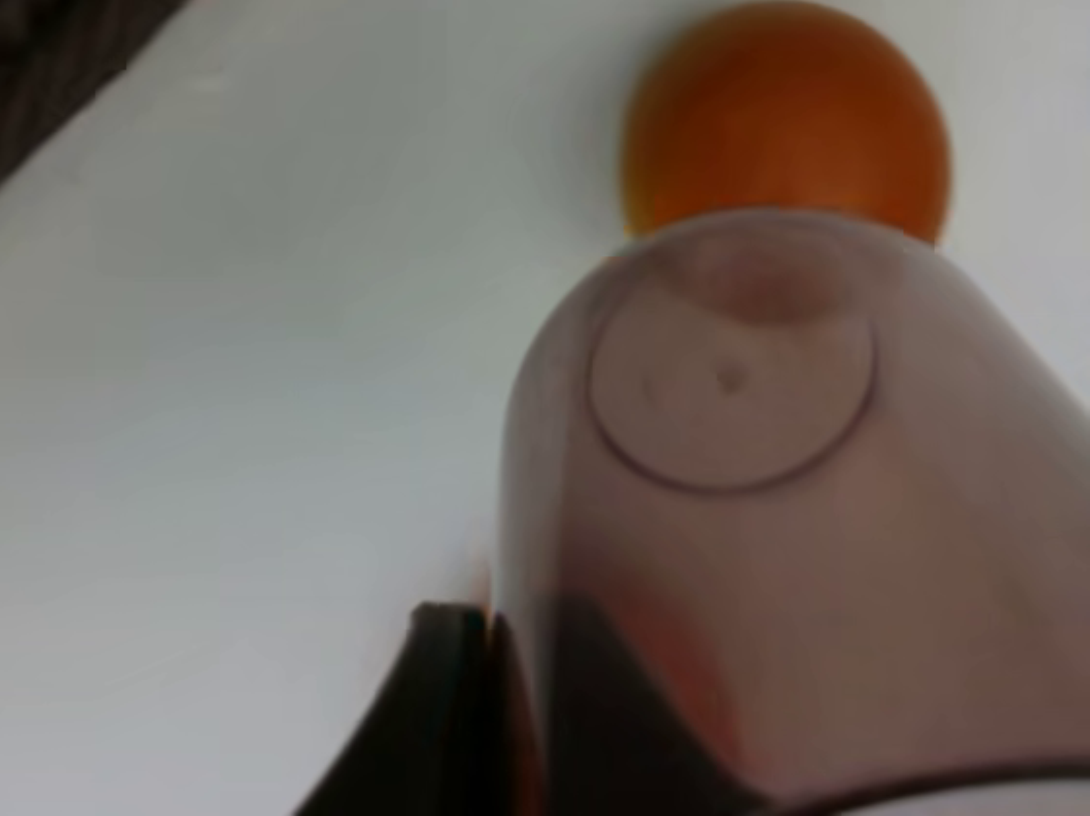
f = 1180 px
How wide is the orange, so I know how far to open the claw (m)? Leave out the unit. 0.063
